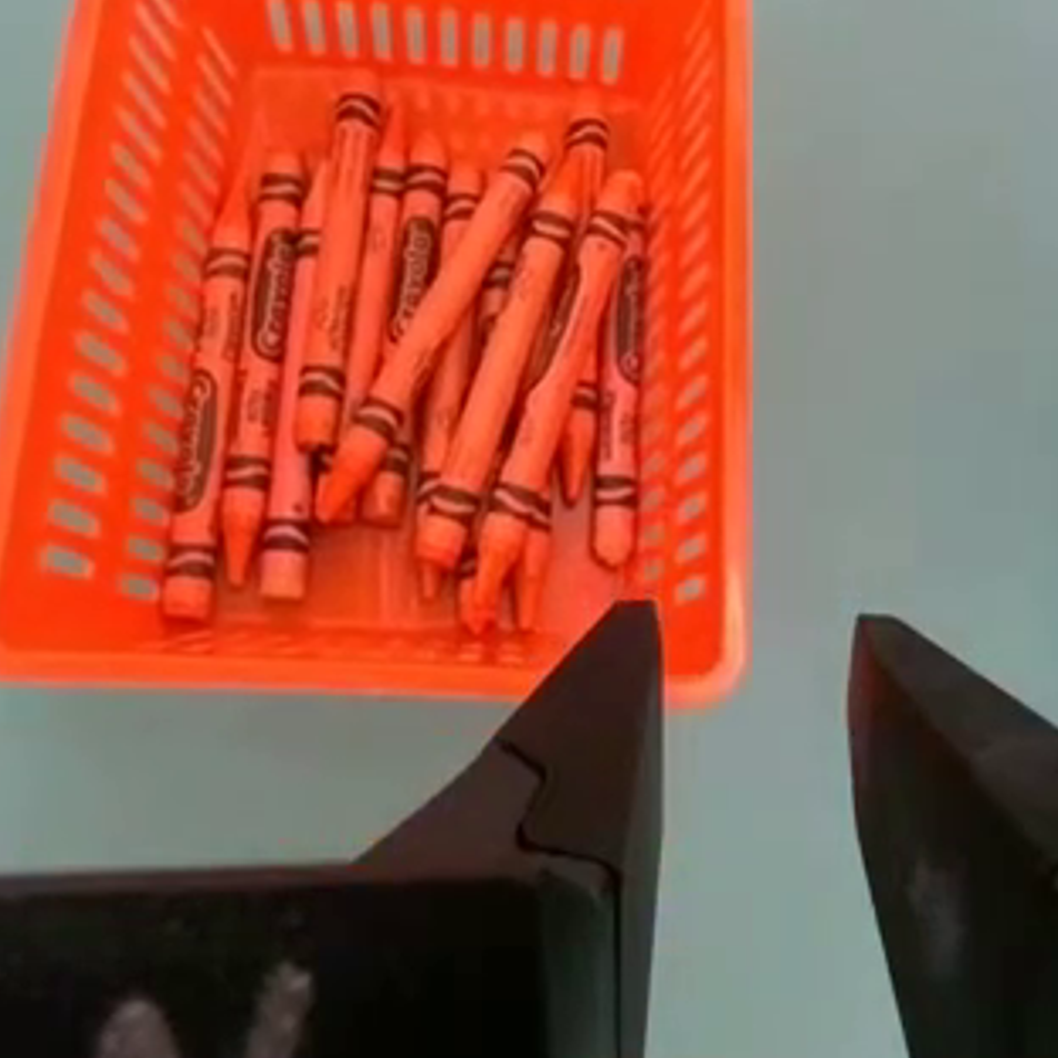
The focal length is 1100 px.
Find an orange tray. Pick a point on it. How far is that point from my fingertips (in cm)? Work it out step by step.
Where the fingertips would meet: pixel (768, 667), depth: about 10.9 cm
Orange tray: pixel (103, 303), depth: about 18.4 cm
Ahead = object depth - fingertip depth = 18.4 - 10.9 = 7.5 cm
Right of the fingertips: about -10.5 cm
Down from the fingertips: about -4.8 cm
Distance = sqrt(ahead^2 + right^2 + down^2) = sqrt(7.5^2 + (-10.5)^2 + (-4.8)^2) = 13.8 cm
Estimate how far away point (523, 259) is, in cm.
22.4
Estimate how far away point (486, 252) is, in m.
0.224
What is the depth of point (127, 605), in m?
0.192
